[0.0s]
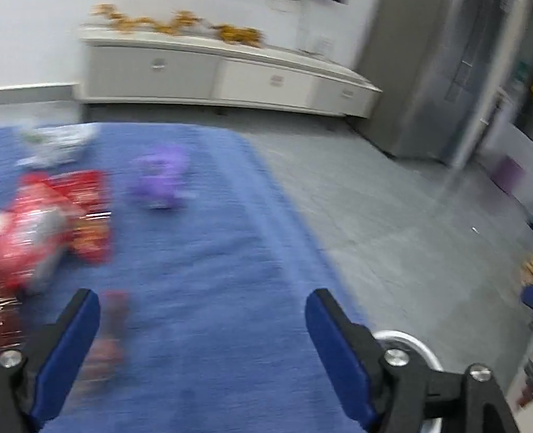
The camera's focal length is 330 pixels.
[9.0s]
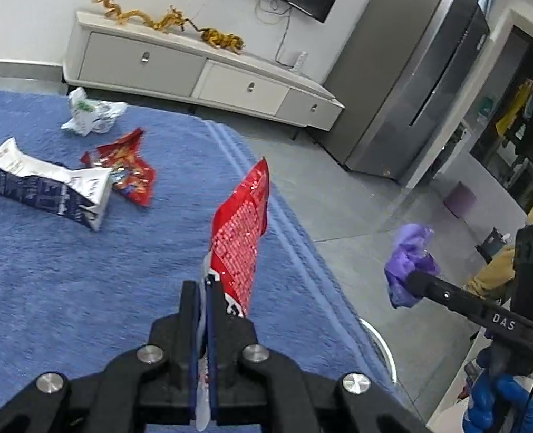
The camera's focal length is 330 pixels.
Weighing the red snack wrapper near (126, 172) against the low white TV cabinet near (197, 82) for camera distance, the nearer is the red snack wrapper.
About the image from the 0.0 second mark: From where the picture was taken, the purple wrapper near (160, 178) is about 11.7 in away.
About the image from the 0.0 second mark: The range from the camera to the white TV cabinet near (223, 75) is 56.0 in.
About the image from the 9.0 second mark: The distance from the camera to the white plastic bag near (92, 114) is 13.4 in.
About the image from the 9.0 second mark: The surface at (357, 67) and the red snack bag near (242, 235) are 93.9 in apart.
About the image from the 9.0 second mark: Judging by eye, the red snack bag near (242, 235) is 6.0 in from the camera.
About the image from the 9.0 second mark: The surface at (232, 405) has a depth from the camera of 2.7 in.
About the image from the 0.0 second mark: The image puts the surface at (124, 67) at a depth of 44.8 in.
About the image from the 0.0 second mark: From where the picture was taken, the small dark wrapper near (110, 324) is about 8.4 in away.
